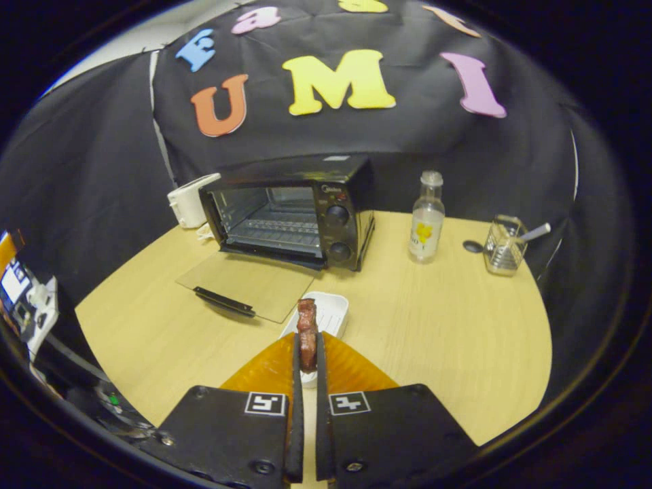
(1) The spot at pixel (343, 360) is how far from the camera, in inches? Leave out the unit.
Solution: 4.0
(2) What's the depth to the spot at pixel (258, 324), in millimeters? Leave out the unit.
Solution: 332
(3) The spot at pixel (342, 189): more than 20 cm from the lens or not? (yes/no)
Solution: Yes
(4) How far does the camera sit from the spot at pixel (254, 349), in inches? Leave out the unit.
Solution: 11.3
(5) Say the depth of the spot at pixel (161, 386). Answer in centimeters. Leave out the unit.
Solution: 19.8
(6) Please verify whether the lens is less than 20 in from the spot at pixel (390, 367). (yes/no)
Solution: Yes
